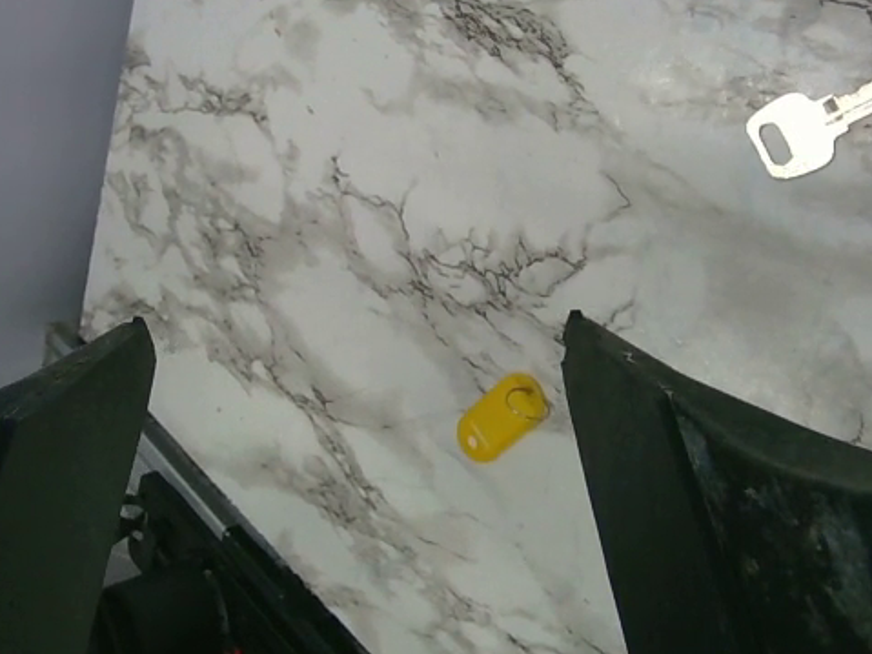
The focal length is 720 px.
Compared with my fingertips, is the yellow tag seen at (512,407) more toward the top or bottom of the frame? bottom
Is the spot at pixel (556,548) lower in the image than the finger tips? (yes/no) yes
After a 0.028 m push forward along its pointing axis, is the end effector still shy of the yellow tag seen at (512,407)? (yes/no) yes
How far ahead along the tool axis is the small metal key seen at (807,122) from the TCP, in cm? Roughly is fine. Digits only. 9
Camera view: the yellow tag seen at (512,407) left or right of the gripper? right
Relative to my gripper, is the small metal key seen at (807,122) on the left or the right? right
